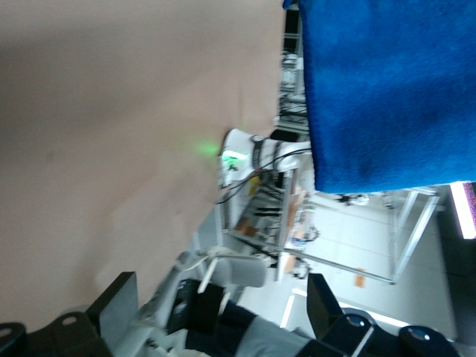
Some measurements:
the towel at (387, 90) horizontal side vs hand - right
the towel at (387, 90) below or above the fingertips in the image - above
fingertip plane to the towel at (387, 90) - 0.034 meters
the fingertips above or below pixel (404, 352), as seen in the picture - above
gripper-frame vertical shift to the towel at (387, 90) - 0.120 meters up
